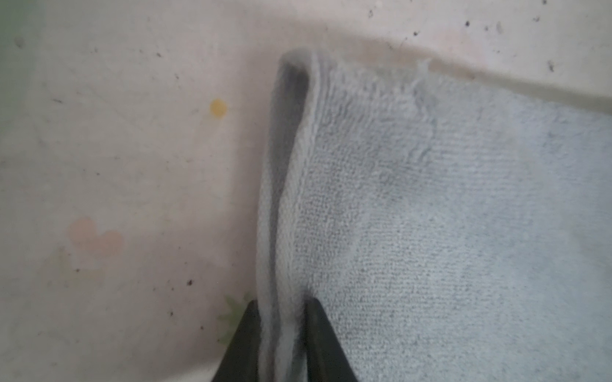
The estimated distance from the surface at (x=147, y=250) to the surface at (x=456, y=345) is 13 centimeters.
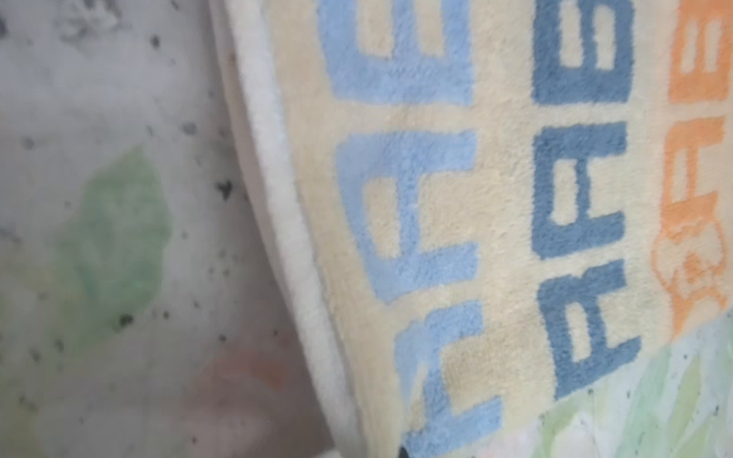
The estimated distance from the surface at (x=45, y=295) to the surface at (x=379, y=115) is 7 centimeters.
